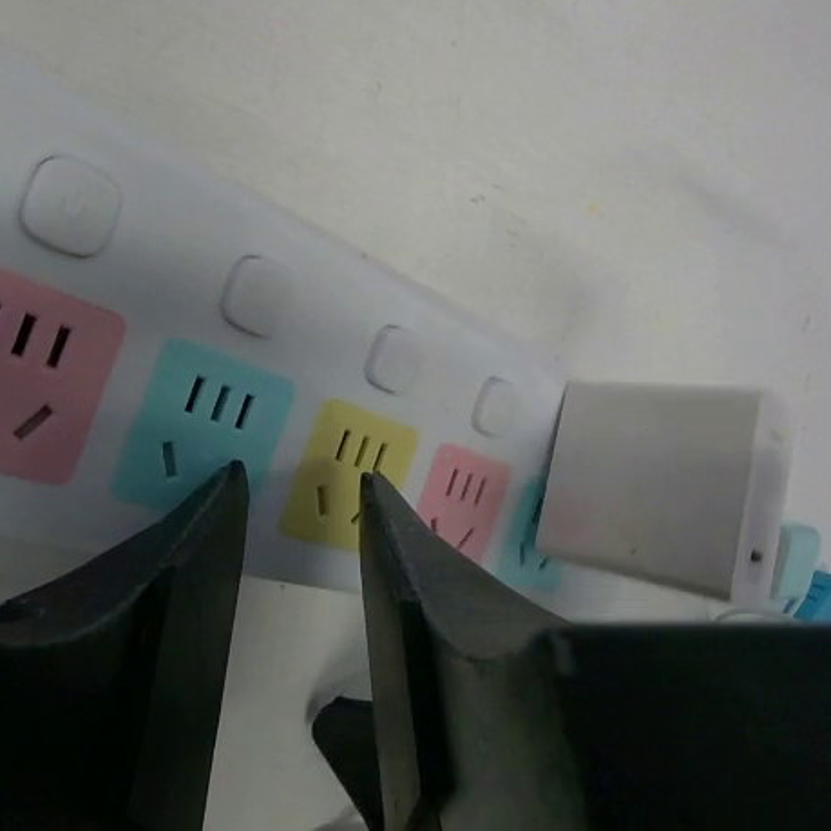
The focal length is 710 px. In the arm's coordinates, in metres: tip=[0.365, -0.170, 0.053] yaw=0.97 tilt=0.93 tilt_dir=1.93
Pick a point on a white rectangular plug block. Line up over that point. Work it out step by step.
White rectangular plug block: at (668, 477)
Where the gripper would land: (277, 476)
Gap right in the picture ≈ 0.095 m
Gap up in the picture ≈ -0.005 m
Picture right, in the arm's axes = (cos(yaw), sin(yaw)) = (cos(0.97), sin(0.97)) = (0.565, 0.825)
Picture up, in the arm's axes = (-sin(yaw), cos(yaw)) = (-0.825, 0.565)
Move = gap right * picture right + gap up * picture up = 0.095 * (0.565, 0.825) + (-0.005) * (-0.825, 0.565) = (0.058, 0.076) m
Goal = tip + move = (0.365, -0.170) + (0.058, 0.076) = (0.423, -0.094) m
Length of the move = sqrt(0.058^2 + 0.076^2) = 0.096 m
Lined up before the move (within 0.02 m)? 0.096 >= 0.02, so no
